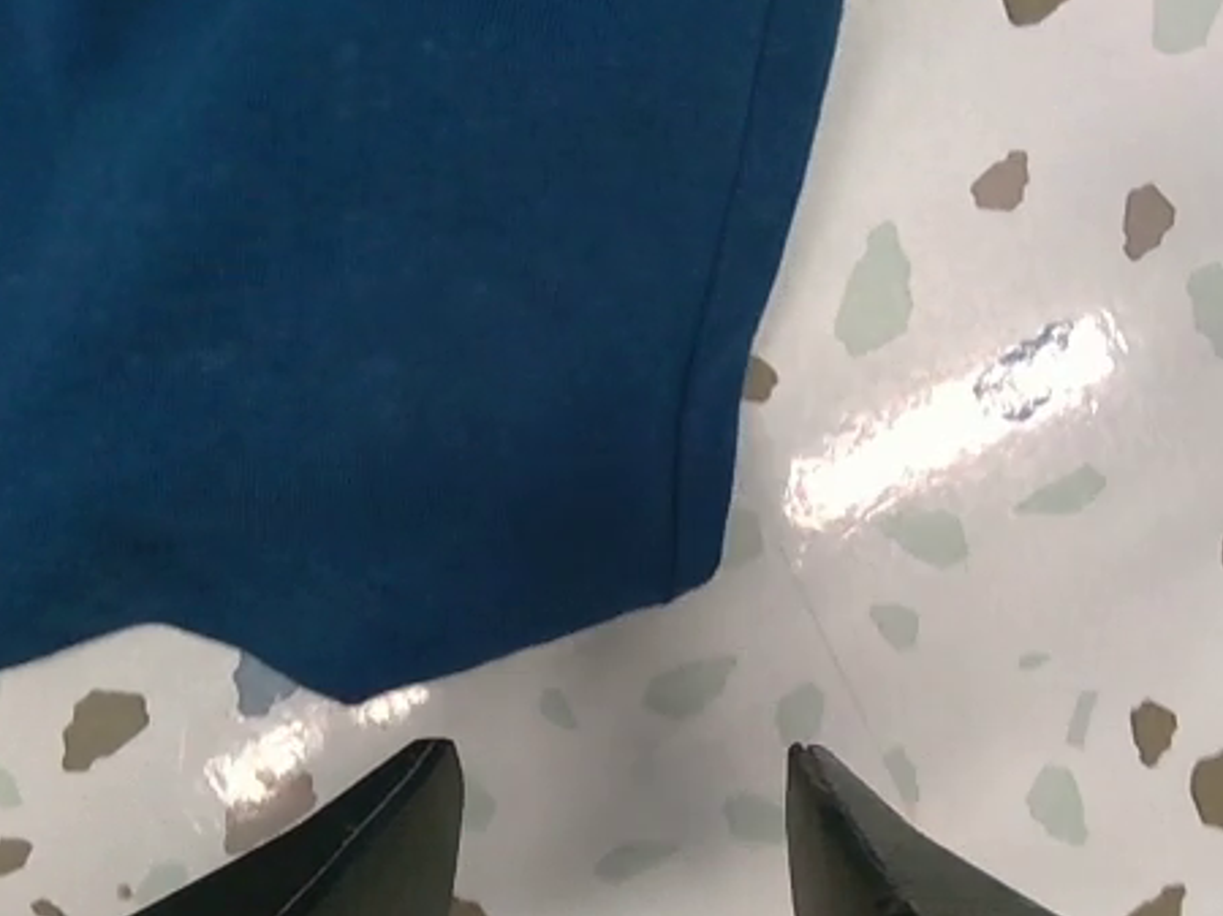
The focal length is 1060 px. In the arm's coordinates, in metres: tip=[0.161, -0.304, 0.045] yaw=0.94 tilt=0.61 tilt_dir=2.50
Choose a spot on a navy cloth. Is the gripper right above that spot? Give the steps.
Navy cloth: pixel (284, 297)
Where the gripper would land: (625, 687)
Offset right in the image ≈ -0.052 m
Offset up in the image ≈ 0.065 m
Image right, in the arm's axes = (cos(yaw), sin(yaw)) = (cos(0.94), sin(0.94)) = (0.590, 0.808)
Image up, in the arm's axes = (-sin(yaw), cos(yaw)) = (-0.808, 0.590)
Move = offset right * image right + offset up * image up = -0.052 * (0.590, 0.808) + 0.065 * (-0.808, 0.590) = (-0.083, -0.004) m
New position = tip + move = (0.161, -0.304) + (-0.083, -0.004) = (0.078, -0.308) m
Length of the move = sqrt((-0.083)^2 + (-0.004)^2) = 0.083 m
Lined up (within 0.02 m)? 0.083 >= 0.02, so no
